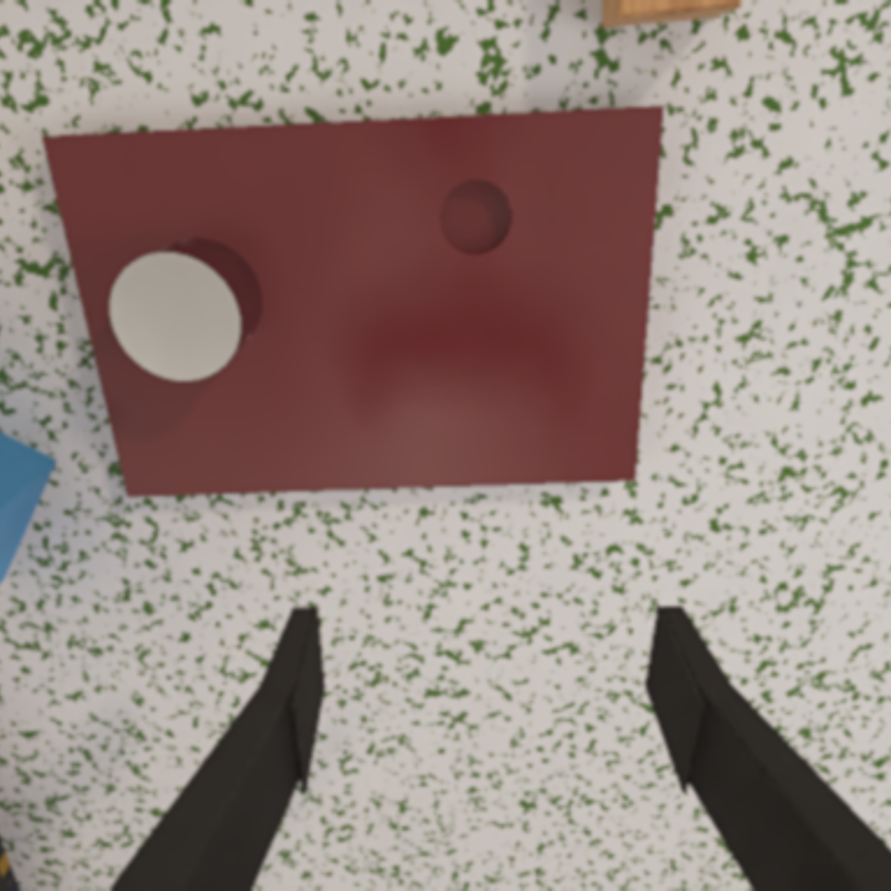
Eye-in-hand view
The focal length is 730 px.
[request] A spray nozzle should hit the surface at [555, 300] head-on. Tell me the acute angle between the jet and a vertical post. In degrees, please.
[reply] ~0 degrees
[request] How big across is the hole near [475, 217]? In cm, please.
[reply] ~2 cm
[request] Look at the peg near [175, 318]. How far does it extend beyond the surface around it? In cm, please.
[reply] ~2 cm
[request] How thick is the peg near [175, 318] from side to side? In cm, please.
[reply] ~3 cm
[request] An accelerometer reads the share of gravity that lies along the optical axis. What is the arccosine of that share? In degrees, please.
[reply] ~24 degrees
